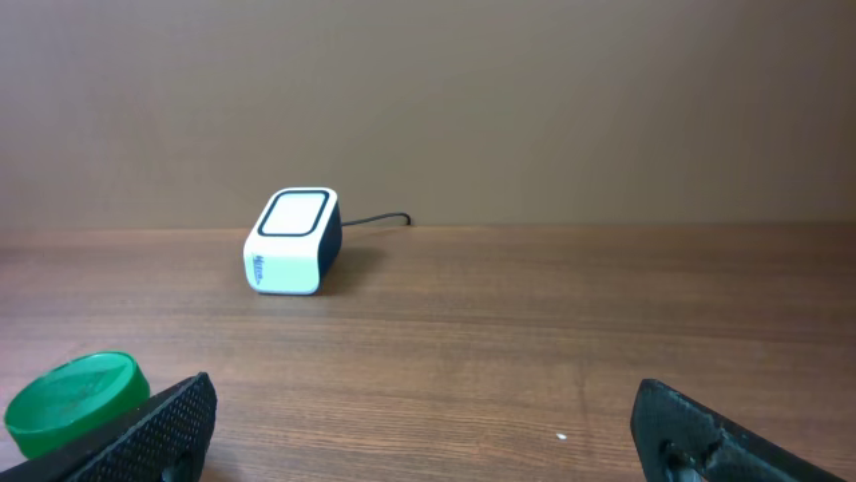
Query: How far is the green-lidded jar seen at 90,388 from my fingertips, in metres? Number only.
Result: 0.257
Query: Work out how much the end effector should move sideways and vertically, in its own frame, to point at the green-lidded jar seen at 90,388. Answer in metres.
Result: left by 0.197, then down by 0.113
